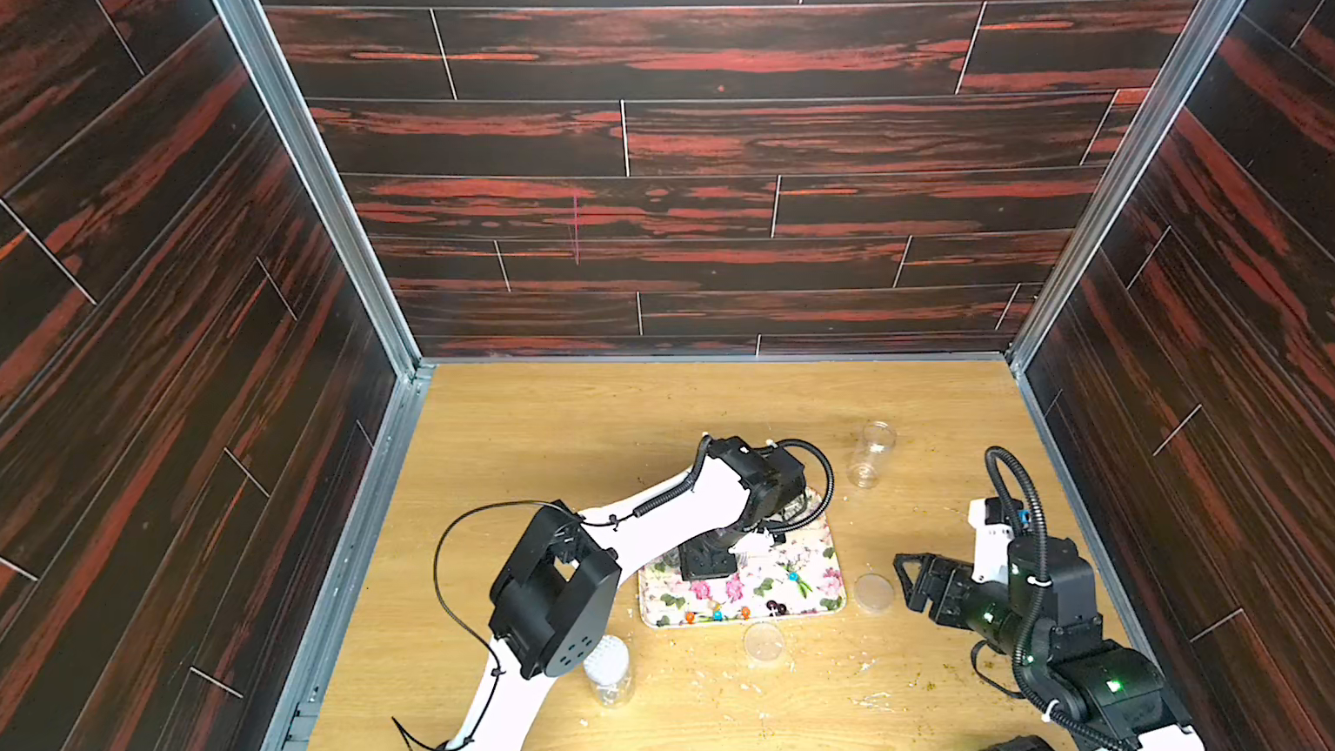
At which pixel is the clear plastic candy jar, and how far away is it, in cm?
(875, 439), 99.8 cm
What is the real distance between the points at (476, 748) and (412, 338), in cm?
83.2
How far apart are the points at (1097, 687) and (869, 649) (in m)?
0.392
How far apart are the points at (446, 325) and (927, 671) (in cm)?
99.3
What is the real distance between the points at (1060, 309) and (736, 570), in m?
0.786
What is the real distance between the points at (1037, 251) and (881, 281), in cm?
25.8
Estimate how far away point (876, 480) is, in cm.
105.1
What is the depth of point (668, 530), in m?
0.573
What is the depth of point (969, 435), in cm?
111.3
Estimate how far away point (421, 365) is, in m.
1.246
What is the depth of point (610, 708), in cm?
82.8
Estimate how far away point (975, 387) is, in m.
1.176
